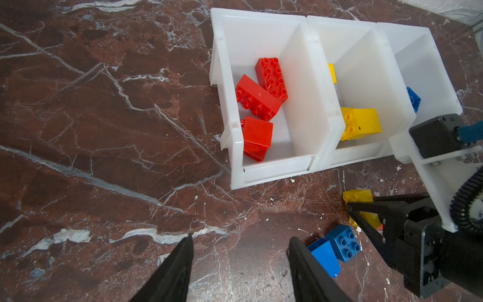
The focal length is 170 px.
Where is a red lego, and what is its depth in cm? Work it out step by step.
Pixel: (255, 99)
Edge pixels: (249, 109), (263, 89)
Size in the image = √((263 − 249)² + (109 − 89)²) = 24 px
True size ≈ 3.2 cm
Depth = focal length × true size / size in the image = 170 × 3.2 / 24 = 22.7 cm
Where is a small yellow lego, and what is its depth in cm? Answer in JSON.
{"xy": [361, 120], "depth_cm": 21.9}
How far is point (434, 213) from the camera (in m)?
0.167
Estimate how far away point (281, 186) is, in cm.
24.4
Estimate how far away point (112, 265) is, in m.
0.178
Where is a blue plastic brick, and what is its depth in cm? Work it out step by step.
Pixel: (346, 247)
Edge pixels: (333, 248), (355, 237)
Size in the image = √((355 − 333)² + (248 − 237)²) = 25 px
True size ≈ 3.3 cm
Depth = focal length × true size / size in the image = 170 × 3.3 / 25 = 22.4 cm
